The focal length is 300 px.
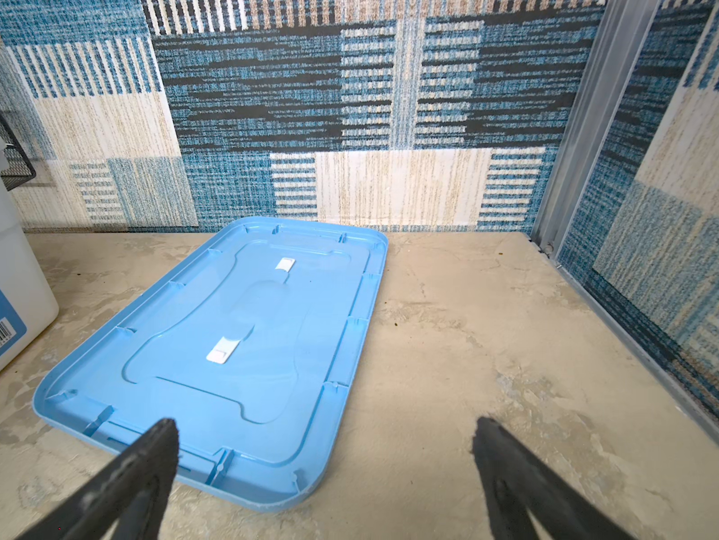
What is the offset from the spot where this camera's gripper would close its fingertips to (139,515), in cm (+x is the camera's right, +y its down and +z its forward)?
(-4.6, 1.1, -2.0)

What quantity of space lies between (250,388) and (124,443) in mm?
91

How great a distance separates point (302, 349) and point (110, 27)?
18.35 inches

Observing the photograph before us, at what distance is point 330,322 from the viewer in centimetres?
30.3

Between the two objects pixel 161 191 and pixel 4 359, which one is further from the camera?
pixel 161 191

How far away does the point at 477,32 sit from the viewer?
38.4cm

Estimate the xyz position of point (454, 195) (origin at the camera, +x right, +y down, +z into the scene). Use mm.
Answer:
(141, -107, 483)

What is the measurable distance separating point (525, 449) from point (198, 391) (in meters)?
0.234

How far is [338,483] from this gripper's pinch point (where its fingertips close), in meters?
0.130

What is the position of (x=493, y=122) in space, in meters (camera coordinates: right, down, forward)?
(0.178, -0.188, 0.435)

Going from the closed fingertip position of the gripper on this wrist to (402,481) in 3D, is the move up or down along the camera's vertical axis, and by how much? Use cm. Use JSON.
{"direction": "down", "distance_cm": 7.7}

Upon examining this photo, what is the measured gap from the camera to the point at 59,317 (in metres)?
0.301

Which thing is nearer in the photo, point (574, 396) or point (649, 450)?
point (649, 450)

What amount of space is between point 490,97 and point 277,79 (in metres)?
0.284

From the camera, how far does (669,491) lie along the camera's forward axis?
20.8 centimetres

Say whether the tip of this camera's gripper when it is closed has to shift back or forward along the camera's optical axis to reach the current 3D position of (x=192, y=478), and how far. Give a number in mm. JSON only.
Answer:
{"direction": "forward", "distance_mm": 91}

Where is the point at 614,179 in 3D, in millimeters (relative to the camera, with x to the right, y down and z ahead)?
(302, -101, 400)

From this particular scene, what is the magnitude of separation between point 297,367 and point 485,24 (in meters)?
0.426

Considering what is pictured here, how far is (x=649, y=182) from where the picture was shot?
1.172ft

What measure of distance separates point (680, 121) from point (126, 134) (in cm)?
67.4

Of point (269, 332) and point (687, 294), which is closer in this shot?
point (269, 332)

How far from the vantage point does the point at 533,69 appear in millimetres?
405

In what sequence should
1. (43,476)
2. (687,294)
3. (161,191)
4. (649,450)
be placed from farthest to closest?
(161,191)
(687,294)
(649,450)
(43,476)

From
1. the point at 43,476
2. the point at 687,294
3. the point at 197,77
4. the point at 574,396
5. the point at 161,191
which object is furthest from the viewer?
the point at 161,191

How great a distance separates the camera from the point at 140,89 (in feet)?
1.311

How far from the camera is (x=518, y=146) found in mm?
450

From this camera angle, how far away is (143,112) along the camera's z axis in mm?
415
